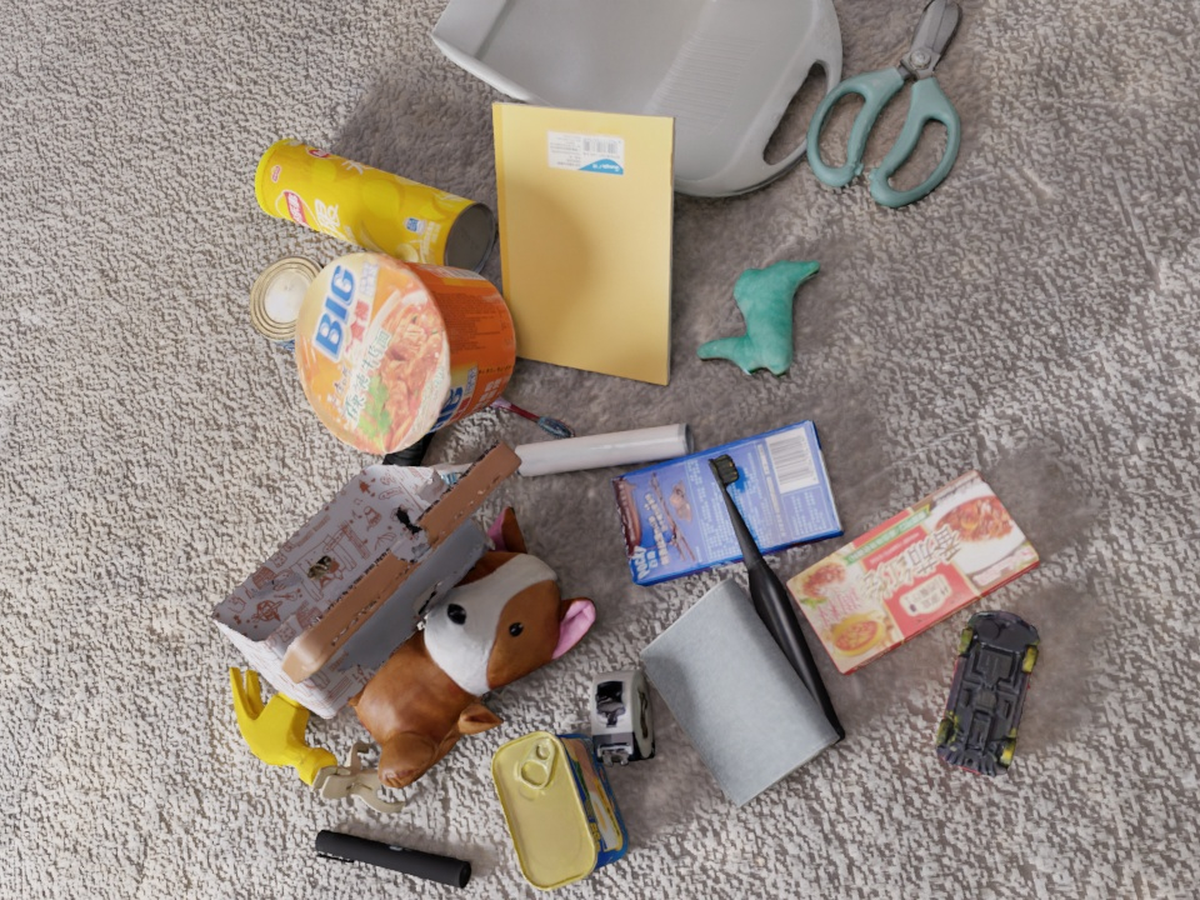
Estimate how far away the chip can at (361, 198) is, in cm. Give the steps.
Opposite edges: (256, 167), (493, 248)
Actual span across the line of sight: about 21.6 cm
Apparent span = sqrt((493 - 256)^2 + (248 - 167)^2) = 250 px
Focal length: about 1150 px
Distance = focal length * actual span / apparent span = 1150 * 21.6 / 250 = 99.4 cm
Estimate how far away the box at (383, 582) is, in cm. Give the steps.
Opposite edges: (266, 681), (503, 445)
Actual span across the line of sight: about 22.4 cm
Apparent span = sqrt((503 - 266)^2 + (681 - 445)^2) = 334 px
Distance = focal length * actual span / apparent span = 1150 * 22.4 / 334 = 77.1 cm
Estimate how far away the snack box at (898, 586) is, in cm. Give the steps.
Opposite edges: (812, 628), (1009, 512)
Actual span across the line of sight: about 15.7 cm
Apparent span = sqrt((1009 - 812)^2 + (628 - 512)^2) = 229 px
Distance = focal length * actual span / apparent span = 1150 * 15.7 / 229 = 78.8 cm
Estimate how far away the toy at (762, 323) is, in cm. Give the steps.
Opposite edges: (784, 260), (750, 375)
Actual span across the line of sight: about 9.0 cm
Apparent span = sqrt((784 - 750)^2 + (375 - 260)^2) = 120 px
Distance = focal length * actual span / apparent span = 1150 * 9.0 / 120 = 86.2 cm
